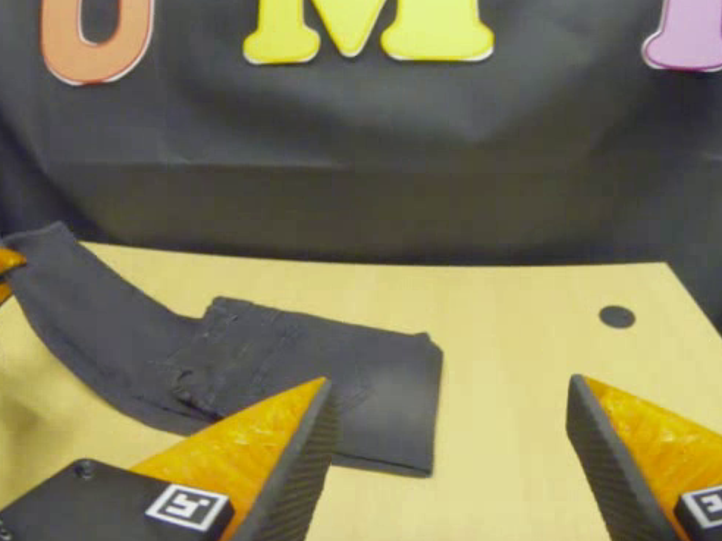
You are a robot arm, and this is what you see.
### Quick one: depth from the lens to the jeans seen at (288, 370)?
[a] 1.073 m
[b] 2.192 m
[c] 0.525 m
c

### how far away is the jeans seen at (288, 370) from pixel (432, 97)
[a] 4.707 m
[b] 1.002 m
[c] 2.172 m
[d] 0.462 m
d

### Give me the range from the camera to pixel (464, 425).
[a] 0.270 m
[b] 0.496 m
b

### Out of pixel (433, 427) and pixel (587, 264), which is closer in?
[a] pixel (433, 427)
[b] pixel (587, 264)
a

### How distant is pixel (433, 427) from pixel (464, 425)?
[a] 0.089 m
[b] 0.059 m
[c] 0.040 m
c

